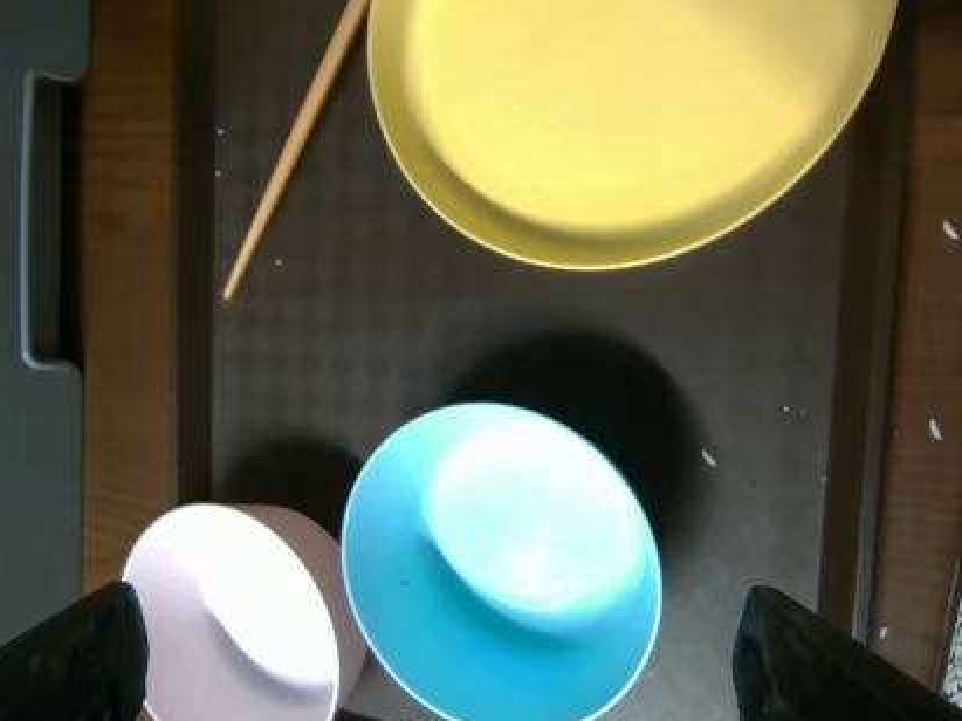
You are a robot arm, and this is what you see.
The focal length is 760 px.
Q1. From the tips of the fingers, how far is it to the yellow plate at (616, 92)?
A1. Around 24.5 centimeters.

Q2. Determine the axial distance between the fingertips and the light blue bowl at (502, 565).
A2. Around 18.2 centimeters.

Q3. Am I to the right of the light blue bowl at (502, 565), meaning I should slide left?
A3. No.

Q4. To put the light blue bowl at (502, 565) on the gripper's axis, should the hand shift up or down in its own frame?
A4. Down.

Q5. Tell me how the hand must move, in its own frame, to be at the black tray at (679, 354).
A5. 9.1 centimeters right; 3.9 centimeters down; 18.8 centimeters forward.

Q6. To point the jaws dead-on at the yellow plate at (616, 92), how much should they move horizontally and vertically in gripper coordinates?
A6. 6.8 centimeters right; 4.9 centimeters up.

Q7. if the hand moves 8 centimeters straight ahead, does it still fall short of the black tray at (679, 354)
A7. Yes.

